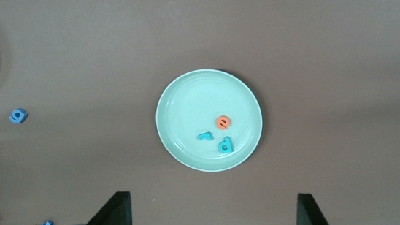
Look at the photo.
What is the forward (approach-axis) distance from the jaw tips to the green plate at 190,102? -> 37.7 centimetres.
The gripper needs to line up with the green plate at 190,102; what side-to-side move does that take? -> Roughly 7.2 centimetres left for the green plate at 190,102.
